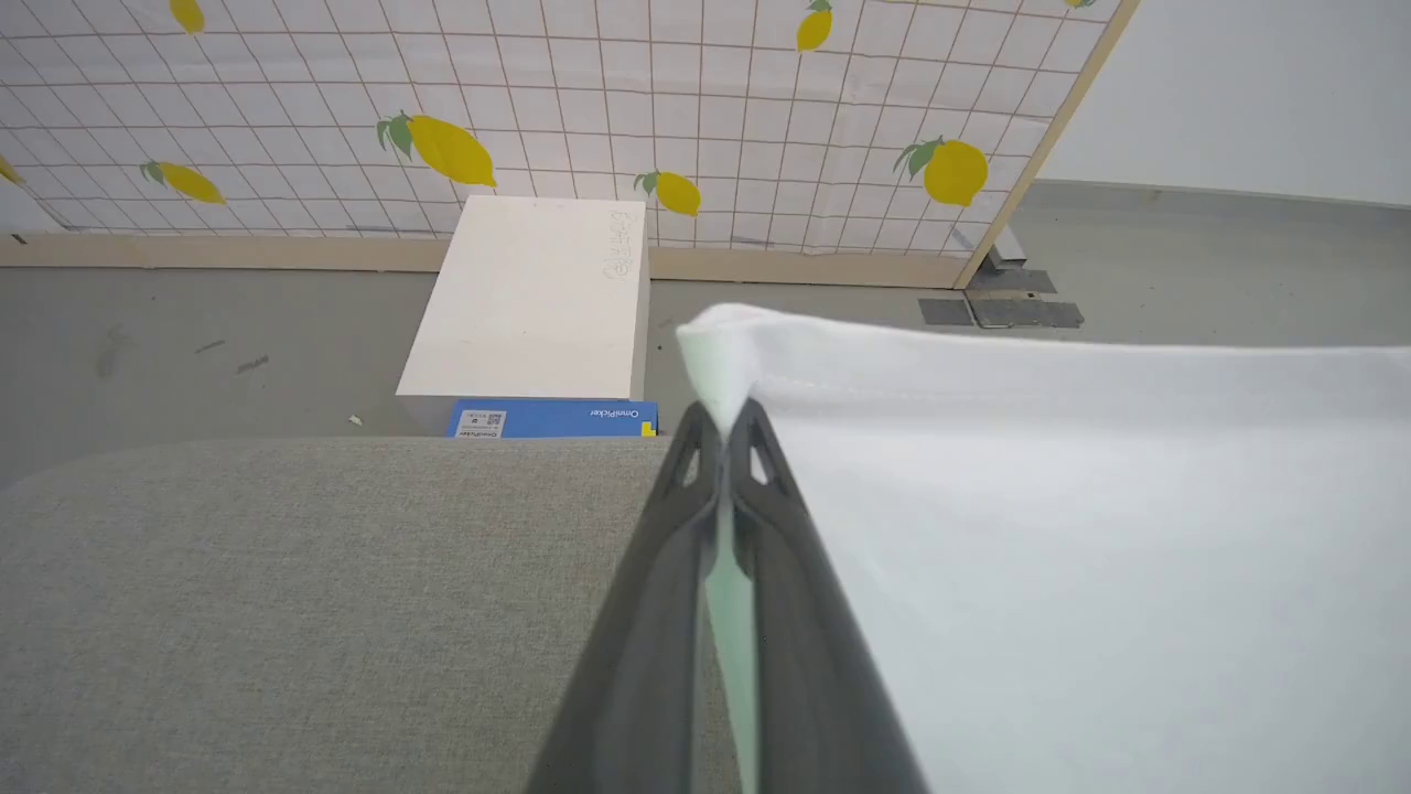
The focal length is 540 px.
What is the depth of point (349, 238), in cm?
73.6
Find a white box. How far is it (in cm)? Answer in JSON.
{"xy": [531, 332], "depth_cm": 57.0}
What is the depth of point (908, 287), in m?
0.82
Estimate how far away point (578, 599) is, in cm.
21.6
